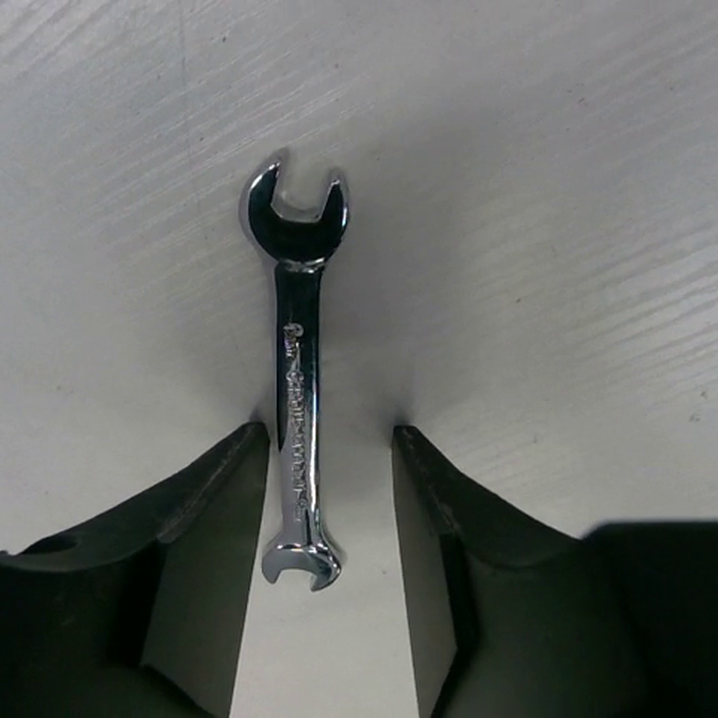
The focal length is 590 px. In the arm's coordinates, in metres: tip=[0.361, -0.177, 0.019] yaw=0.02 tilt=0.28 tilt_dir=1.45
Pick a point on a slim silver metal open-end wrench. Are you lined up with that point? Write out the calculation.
Slim silver metal open-end wrench: pixel (299, 238)
Spot straight below the gripper: (329, 434)
Gap right in the picture ≈ -0.004 m
Gap up in the picture ≈ 0.055 m
Picture right, in the arm's axes = (cos(yaw), sin(yaw)) = (cos(0.02), sin(0.02)) = (1.000, 0.020)
Picture up, in the arm's axes = (-sin(yaw), cos(yaw)) = (-0.020, 1.000)
Move = gap right × picture right + gap up × picture up = -0.004 × (1.000, 0.020) + 0.055 × (-0.020, 1.000) = (-0.005, 0.055) m
New position = tip + move = (0.361, -0.177) + (-0.005, 0.055) = (0.356, -0.122) m
Distance to move = √((-0.005)² + 0.055²) = 0.055 m
Lined up (within 0.02 m)? 0.055 ≥ 0.02, so no
